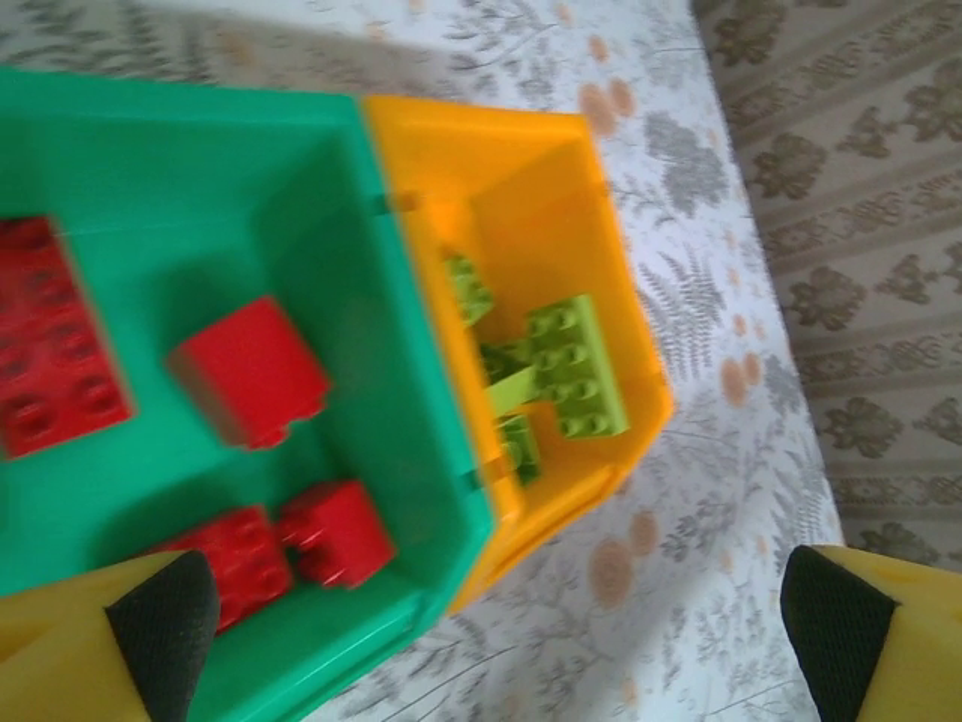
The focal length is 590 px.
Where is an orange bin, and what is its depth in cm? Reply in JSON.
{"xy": [502, 188], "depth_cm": 28.4}
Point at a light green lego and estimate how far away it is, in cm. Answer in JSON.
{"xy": [568, 354], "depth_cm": 25.9}
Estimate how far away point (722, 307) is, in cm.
48.7
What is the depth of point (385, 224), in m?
0.176
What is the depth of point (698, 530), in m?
0.406
